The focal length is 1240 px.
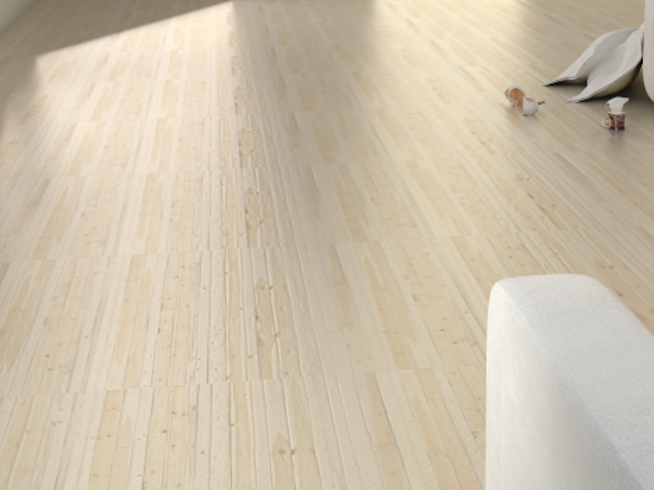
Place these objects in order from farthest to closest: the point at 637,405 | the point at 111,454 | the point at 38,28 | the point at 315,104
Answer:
1. the point at 38,28
2. the point at 315,104
3. the point at 111,454
4. the point at 637,405

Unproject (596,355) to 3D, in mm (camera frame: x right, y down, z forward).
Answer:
(282, 116, 1298)

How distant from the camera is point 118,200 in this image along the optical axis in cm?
401

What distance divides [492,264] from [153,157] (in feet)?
5.53

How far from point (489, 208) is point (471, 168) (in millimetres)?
493

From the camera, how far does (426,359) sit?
2724 millimetres

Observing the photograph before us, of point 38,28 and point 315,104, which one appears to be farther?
point 38,28

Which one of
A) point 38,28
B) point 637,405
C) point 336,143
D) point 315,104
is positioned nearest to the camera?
point 637,405

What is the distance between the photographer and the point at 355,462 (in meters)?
2.29

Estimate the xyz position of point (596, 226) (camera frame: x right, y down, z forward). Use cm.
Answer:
(78, -5, 359)

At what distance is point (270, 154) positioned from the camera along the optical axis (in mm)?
4534

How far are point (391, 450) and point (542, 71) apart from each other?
3.94 m

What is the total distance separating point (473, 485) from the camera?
2.20 meters

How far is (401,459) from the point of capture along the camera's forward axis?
2294mm

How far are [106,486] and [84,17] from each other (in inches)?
254

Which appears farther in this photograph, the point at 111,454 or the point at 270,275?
the point at 270,275

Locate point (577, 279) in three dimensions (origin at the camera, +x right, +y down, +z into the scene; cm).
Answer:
(31, 4, 154)

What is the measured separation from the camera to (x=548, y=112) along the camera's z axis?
5.08 metres

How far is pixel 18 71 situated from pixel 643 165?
3.45 metres

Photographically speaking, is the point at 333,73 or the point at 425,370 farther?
the point at 333,73

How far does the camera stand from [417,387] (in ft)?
8.49

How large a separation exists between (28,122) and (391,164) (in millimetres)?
1702

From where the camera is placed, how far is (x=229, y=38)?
724cm
